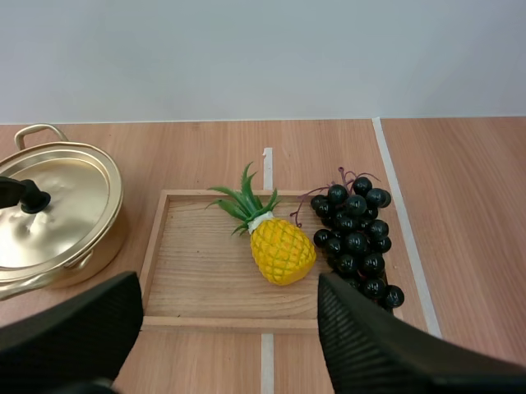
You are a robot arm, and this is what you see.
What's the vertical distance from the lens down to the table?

The camera is 336mm above the table.

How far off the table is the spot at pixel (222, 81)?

Relative to the table, the height of the spot at pixel (222, 81) is 71mm.

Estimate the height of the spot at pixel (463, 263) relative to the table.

The spot at pixel (463, 263) is 0mm above the table.

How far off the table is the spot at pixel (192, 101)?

The spot at pixel (192, 101) is 37mm above the table.

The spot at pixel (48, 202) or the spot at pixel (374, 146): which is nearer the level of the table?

The one that's lower is the spot at pixel (374, 146).

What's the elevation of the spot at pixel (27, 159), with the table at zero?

The spot at pixel (27, 159) is 75mm above the table.

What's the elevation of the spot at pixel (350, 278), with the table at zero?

Relative to the table, the height of the spot at pixel (350, 278) is 41mm.

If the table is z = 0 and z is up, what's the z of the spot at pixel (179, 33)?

Measured up from the table, the spot at pixel (179, 33) is at 138mm.

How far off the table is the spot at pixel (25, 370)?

Measured up from the table, the spot at pixel (25, 370) is at 267mm.

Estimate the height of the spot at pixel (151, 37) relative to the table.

Measured up from the table, the spot at pixel (151, 37) is at 134mm.

